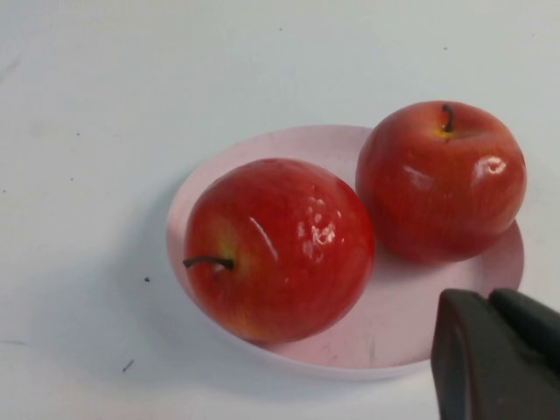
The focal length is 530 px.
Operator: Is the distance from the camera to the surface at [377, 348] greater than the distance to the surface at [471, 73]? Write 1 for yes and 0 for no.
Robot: 0
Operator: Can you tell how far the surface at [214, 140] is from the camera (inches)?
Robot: about 14.5 inches
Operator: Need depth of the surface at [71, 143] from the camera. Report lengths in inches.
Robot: about 14.5 inches
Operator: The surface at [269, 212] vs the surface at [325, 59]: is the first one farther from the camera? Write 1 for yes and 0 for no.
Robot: 0
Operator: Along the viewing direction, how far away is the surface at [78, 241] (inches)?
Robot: about 11.8 inches
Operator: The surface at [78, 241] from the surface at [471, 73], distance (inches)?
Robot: about 12.9 inches
